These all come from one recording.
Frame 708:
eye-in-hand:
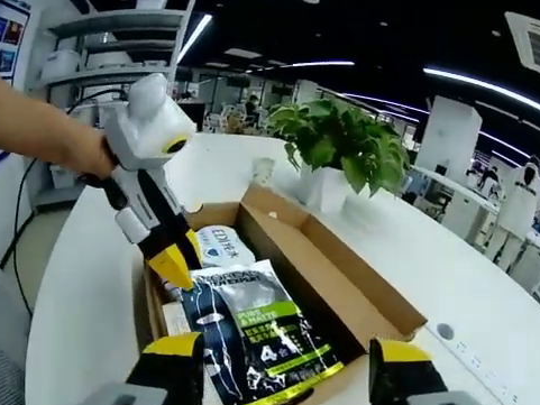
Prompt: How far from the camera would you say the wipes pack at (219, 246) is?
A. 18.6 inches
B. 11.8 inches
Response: B.

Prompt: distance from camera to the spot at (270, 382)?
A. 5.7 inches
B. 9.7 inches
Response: A.

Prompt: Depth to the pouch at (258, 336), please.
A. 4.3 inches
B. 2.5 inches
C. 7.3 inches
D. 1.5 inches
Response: C.

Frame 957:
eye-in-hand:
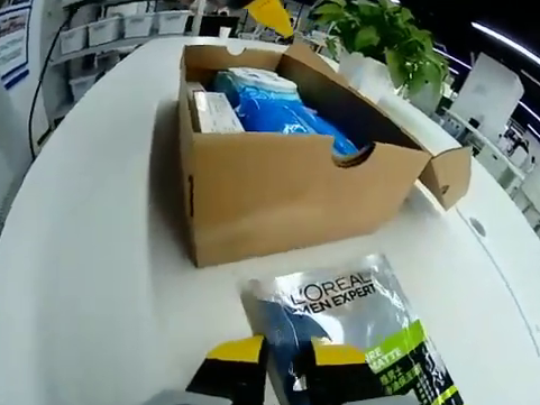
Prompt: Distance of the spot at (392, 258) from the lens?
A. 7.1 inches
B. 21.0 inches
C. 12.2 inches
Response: A.

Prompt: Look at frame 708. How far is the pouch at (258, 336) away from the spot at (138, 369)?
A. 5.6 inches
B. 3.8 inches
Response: A.

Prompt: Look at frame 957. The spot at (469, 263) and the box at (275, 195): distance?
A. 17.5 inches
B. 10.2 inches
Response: B.

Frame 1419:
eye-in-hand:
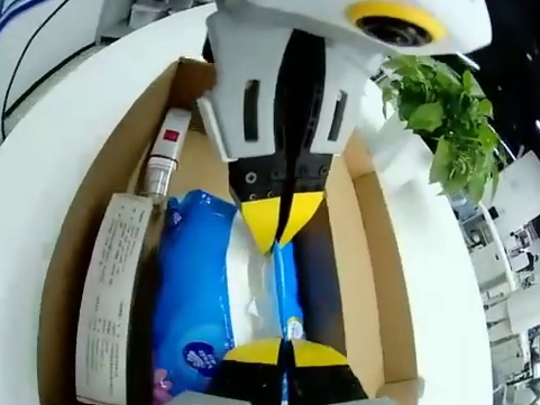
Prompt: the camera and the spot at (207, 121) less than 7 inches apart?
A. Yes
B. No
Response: A.

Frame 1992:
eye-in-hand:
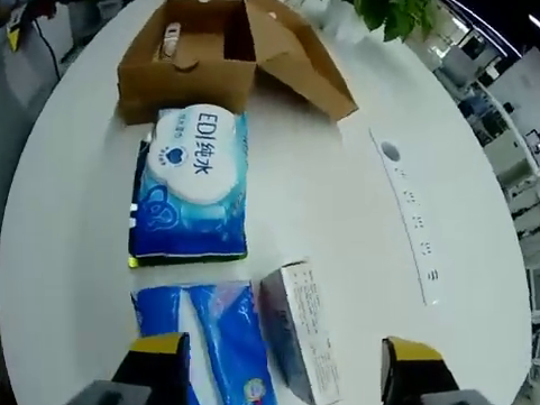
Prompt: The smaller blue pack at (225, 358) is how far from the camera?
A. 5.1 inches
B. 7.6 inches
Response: A.

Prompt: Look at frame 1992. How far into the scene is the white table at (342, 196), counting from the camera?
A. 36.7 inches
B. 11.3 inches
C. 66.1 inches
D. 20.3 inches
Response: B.

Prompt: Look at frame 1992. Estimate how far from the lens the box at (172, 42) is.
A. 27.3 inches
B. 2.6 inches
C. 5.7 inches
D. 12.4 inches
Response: D.

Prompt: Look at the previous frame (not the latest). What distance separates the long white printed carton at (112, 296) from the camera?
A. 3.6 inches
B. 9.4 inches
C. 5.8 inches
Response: A.

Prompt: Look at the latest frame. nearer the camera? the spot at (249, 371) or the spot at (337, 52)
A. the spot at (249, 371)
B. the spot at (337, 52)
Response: A.

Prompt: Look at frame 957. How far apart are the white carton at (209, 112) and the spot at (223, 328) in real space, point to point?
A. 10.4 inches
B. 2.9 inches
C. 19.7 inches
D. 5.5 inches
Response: D.

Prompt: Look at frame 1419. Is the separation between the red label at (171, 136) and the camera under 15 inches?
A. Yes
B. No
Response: A.

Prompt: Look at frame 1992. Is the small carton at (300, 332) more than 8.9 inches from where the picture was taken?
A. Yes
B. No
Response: B.

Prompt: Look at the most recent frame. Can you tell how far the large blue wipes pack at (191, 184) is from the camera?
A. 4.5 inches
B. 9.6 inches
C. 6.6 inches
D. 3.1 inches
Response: C.

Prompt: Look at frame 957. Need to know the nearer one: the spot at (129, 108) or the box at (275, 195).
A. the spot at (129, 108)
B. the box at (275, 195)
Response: B.

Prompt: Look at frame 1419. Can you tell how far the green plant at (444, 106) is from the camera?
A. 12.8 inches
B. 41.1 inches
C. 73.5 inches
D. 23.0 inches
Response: A.

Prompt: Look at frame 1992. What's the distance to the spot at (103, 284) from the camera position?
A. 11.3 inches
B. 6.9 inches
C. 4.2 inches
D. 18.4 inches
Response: B.

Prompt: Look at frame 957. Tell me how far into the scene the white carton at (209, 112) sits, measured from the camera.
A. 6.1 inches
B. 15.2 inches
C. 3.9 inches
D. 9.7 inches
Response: A.

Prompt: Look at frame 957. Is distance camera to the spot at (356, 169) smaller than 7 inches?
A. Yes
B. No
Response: A.

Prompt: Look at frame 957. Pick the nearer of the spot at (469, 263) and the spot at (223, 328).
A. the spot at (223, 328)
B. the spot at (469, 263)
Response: A.

